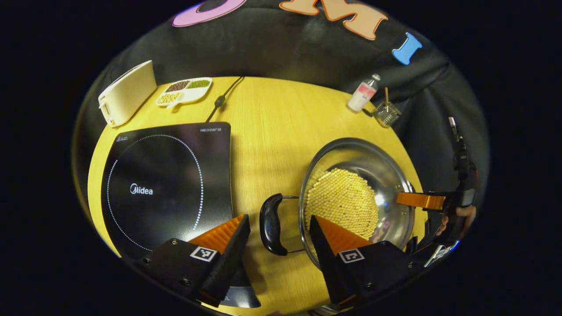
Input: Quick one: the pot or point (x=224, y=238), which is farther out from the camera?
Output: I'd go with the pot.
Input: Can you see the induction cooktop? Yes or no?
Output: Yes.
